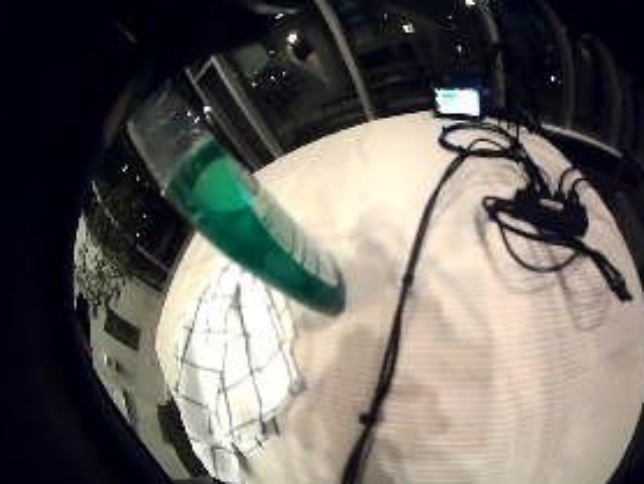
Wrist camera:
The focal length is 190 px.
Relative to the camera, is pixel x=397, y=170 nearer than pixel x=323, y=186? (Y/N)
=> Y
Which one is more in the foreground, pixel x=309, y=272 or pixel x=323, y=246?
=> Comparing pixel x=309, y=272 and pixel x=323, y=246, the smaller distance from the camera belongs to pixel x=309, y=272.
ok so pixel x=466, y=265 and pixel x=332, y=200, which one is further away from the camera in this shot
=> Of pixel x=466, y=265 and pixel x=332, y=200, the more distant from the viewpoint is pixel x=332, y=200.
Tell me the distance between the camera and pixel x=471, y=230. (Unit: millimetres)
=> The photo places pixel x=471, y=230 at a depth of 146 millimetres.
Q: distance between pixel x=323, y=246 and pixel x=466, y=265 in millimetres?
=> A straight line from pixel x=323, y=246 to pixel x=466, y=265 would be 163 millimetres long.
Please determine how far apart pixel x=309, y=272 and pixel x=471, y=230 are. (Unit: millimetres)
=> In the real scene, pixel x=309, y=272 and pixel x=471, y=230 are separated by 158 millimetres, point to point.
